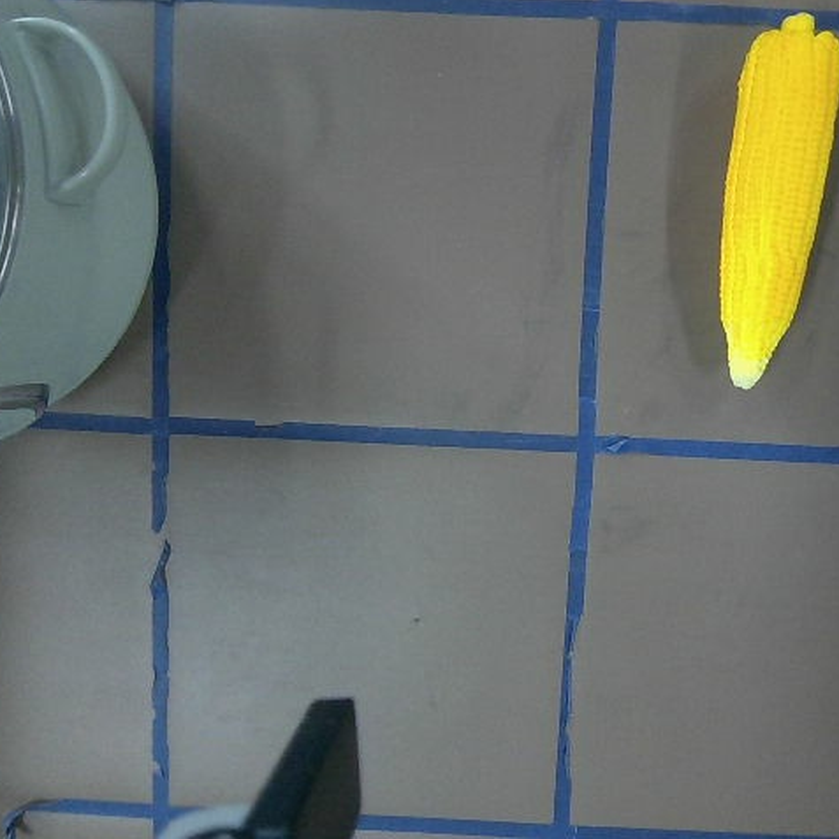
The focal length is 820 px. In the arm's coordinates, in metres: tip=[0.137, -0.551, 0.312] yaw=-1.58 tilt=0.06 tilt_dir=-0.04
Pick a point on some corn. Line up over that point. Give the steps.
Corn: pixel (780, 187)
Going straight down, the gripper lands at: (565, 496)
Gap right in the picture ≈ 0.109 m
Gap up in the picture ≈ 0.159 m
Picture right, in the arm's axes = (cos(yaw), sin(yaw)) = (cos(-1.58), sin(-1.58)) = (-0.009, -1.000)
Picture up, in the arm's axes = (-sin(yaw), cos(yaw)) = (1.000, -0.009)
Move = gap right · picture right + gap up · picture up = 0.109 · (-0.009, -1.000) + 0.159 · (1.000, -0.009) = (0.158, -0.110) m
Goal = tip + move = (0.137, -0.551) + (0.158, -0.110) = (0.295, -0.661) m
Length of the move = √(0.158² + (-0.110)²) = 0.193 m
Lined up before the move (within 0.02 m)? 0.193 ≥ 0.02, so no
